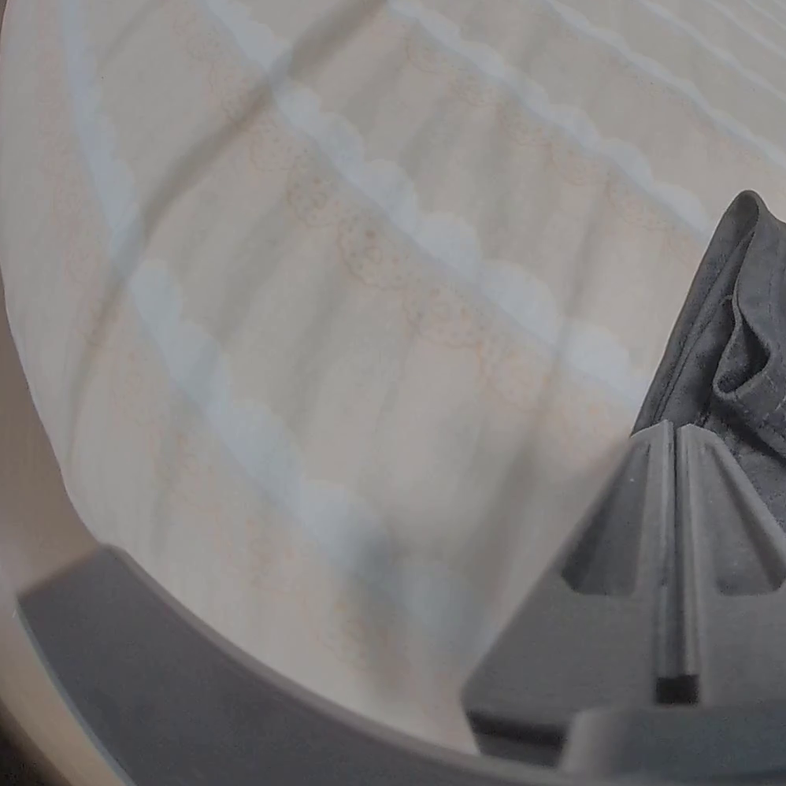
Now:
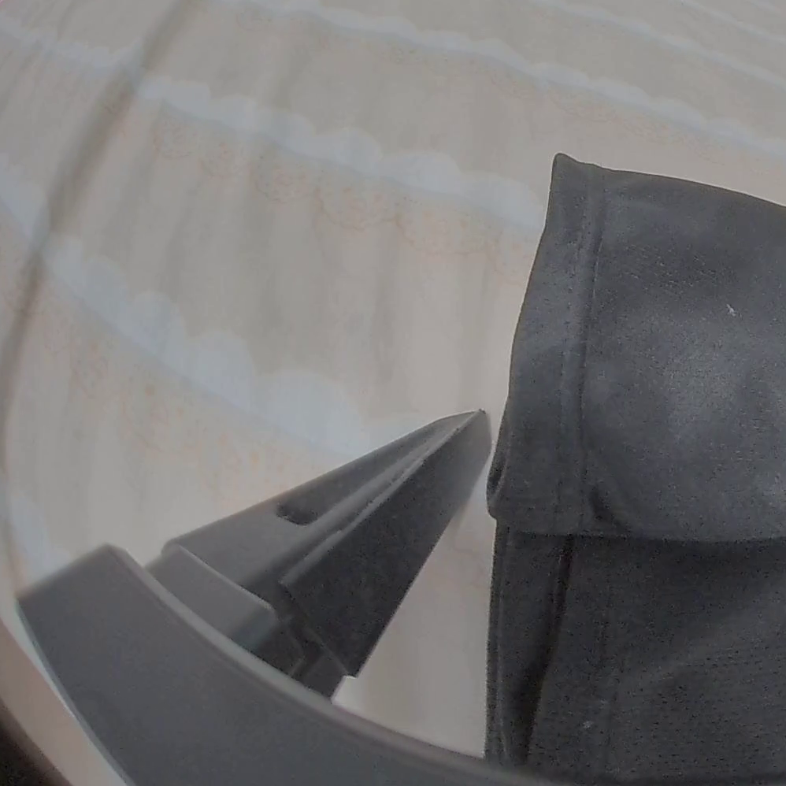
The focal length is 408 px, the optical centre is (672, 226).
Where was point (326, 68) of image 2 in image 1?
[561, 54]
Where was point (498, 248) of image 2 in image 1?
[673, 235]
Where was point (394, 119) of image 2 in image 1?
[611, 114]
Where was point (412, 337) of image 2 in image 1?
[604, 272]
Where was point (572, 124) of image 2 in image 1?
[737, 165]
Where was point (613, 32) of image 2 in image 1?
[773, 102]
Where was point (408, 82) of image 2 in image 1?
[622, 89]
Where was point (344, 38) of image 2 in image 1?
[576, 35]
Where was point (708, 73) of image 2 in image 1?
out of view
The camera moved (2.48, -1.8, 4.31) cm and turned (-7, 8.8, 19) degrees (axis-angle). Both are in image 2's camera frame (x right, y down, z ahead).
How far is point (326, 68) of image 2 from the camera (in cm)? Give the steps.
Same point in image 1: (561, 54)
Lens distortion: too large to triangulate
Estimated depth ≈ 12.4 cm
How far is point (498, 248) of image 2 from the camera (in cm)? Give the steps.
Same point in image 1: (673, 235)
Lens distortion: too large to triangulate
Estimated depth ≈ 11.2 cm
